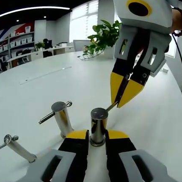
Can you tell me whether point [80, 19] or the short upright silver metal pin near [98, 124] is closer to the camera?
The short upright silver metal pin near [98, 124].
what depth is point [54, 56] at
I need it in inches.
Depth: 33.0in.
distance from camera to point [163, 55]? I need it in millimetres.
About 77mm.
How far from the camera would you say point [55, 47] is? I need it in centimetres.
Its depth is about 305.8cm.
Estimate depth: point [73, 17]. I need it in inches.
125.6in.
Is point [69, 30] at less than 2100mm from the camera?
Nope.
